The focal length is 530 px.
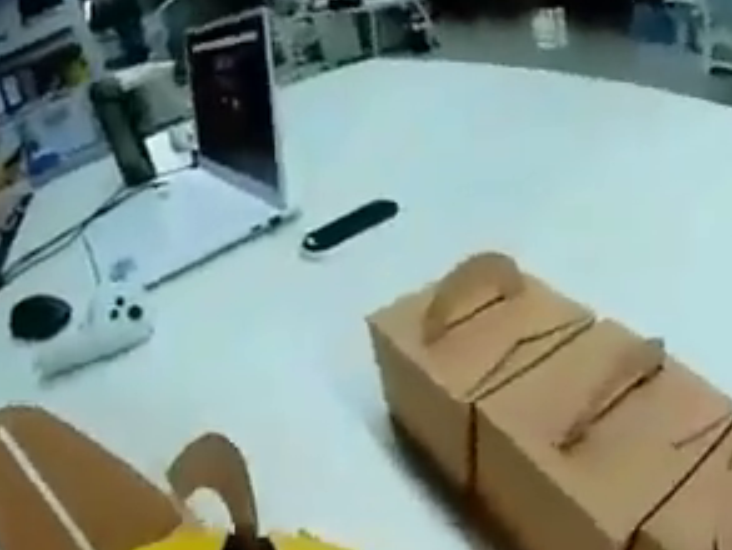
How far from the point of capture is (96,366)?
18.06 inches

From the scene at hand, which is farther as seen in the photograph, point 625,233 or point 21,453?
point 625,233

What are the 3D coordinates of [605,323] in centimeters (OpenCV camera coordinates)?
(12.7, 2.4, 25.7)

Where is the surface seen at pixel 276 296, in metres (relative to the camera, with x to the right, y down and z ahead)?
(-0.087, 0.021, 0.506)

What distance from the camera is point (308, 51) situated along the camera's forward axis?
5.04 m

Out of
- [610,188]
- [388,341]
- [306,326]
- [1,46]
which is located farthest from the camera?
[1,46]

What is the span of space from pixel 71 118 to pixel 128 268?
5.501 feet

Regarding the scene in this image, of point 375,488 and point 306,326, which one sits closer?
point 375,488

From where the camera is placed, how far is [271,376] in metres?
0.41

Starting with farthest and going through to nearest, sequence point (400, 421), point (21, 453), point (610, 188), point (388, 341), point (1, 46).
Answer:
point (1, 46), point (610, 188), point (400, 421), point (388, 341), point (21, 453)

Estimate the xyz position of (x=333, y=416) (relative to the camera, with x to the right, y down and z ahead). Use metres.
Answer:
(-0.020, 0.098, 0.357)

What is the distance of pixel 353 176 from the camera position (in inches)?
29.16

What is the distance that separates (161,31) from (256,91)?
5.25m

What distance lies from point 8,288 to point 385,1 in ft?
16.57

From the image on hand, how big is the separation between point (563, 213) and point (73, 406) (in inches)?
20.40

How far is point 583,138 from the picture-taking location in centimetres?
69.4

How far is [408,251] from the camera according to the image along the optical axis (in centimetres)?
53.0

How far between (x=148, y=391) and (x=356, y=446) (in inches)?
7.76

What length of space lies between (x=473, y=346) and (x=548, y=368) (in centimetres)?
4.2

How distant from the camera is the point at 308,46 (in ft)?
16.45

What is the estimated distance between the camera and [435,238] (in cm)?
54.0

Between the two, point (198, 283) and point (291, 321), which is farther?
point (198, 283)

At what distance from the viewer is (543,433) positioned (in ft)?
0.69
